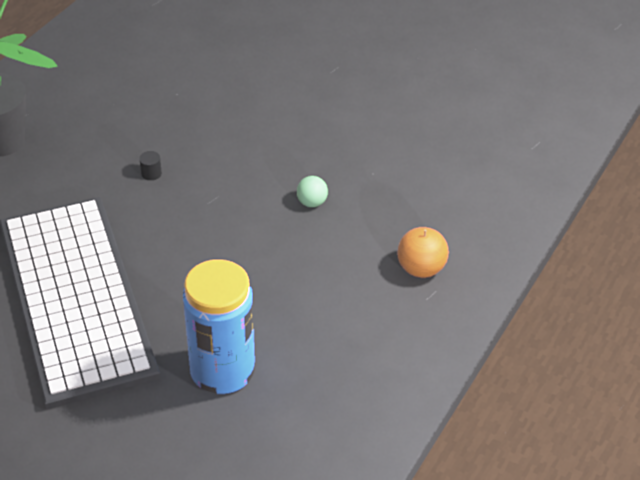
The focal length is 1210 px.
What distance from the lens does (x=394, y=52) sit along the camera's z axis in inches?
70.77

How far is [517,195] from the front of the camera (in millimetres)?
1591

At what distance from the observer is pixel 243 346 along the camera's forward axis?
51.71 inches

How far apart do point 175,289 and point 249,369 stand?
0.172 m

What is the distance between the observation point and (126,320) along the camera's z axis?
55.69 inches

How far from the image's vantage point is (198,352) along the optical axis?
4.307ft

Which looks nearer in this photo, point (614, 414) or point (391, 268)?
point (391, 268)

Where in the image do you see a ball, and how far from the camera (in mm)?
(312, 191), 1541 mm

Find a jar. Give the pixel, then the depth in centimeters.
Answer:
(219, 326), 127.0 centimeters

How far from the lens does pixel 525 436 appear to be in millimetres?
2364

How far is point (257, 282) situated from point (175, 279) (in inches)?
3.94

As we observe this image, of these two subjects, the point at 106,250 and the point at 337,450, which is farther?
the point at 106,250

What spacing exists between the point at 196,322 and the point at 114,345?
0.156 meters

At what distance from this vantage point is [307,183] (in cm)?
154.5

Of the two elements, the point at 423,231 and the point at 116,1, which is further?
the point at 116,1

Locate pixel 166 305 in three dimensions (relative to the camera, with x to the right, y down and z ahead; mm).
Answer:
(-184, 78, 1451)

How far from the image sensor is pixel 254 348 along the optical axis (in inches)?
55.41

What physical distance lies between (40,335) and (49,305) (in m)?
0.046

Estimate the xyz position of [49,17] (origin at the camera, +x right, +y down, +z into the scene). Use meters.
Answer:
(-0.731, -0.602, 3.280)
